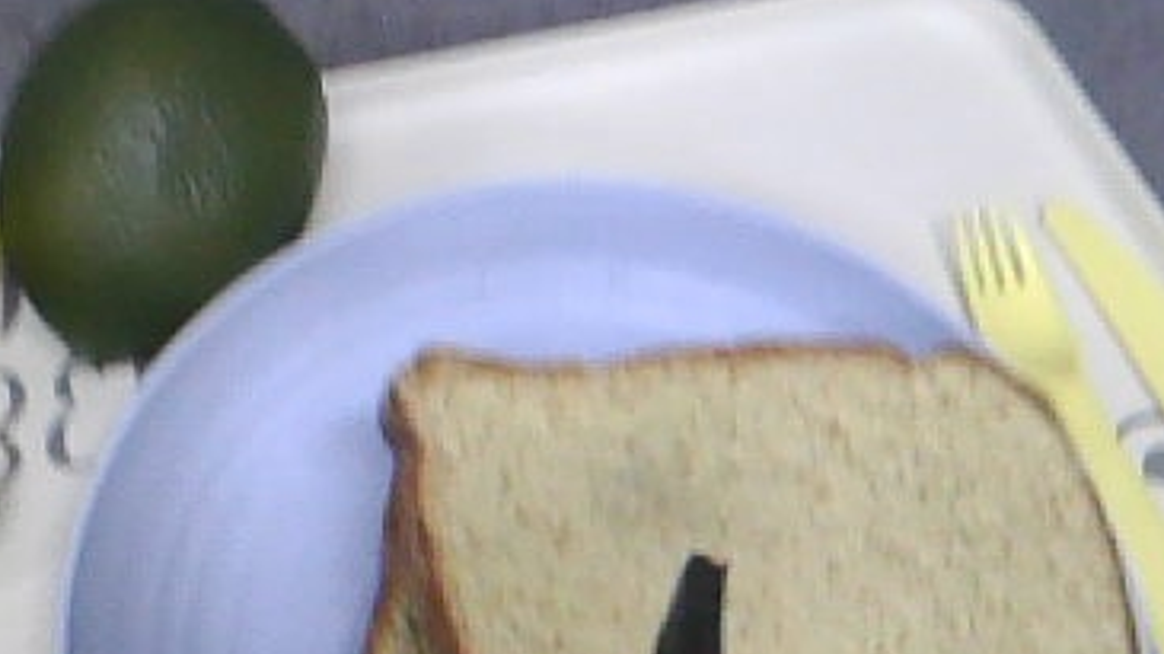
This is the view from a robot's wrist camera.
from the camera's view, the plate located at (231,601) is, relative to the sandwich, on the left.
Sliding the plate located at (231,601) over to the green lime would move it in the image in this vertical direction: up.
Along the image's vertical axis, the green lime is displaced from the sandwich in this direction: up.
